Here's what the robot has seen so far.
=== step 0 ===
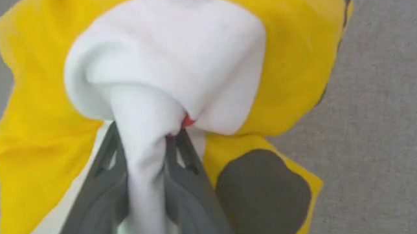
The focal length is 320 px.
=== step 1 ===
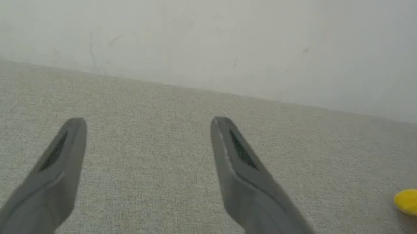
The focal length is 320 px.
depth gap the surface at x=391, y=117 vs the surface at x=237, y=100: 343 mm
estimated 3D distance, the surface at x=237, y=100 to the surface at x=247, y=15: 193 mm
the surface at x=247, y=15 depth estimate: 546 mm
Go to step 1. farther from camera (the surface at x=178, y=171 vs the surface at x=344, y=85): The surface at x=344, y=85
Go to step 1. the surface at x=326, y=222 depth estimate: 277 mm
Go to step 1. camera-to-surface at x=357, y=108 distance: 736 mm
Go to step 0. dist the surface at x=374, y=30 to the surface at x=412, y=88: 40 mm
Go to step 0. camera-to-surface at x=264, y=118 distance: 111 mm
